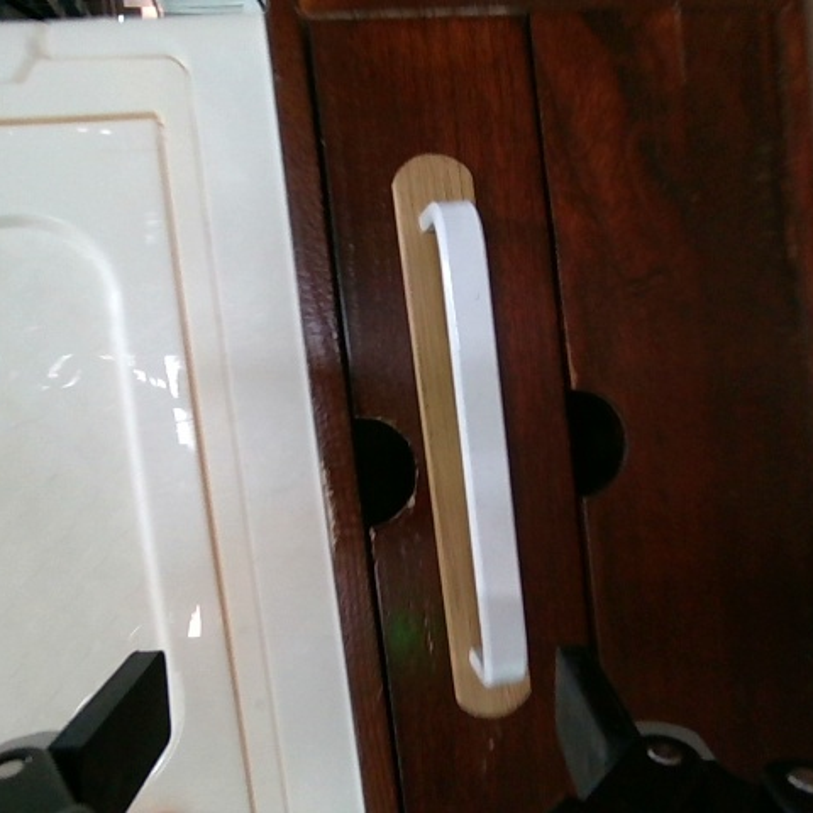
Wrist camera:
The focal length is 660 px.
### how much do we translate the arm in the plane normal to the approach direction to target the white bar handle near <500, 664>
In cm, please. Format: JSON Positive means right and up.
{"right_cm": 4.4, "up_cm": -4.0}

### Distance the end effector must still advance to draw level with the white bar handle near <500, 664>? In cm, please. Format: JSON
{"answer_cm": 4.9}

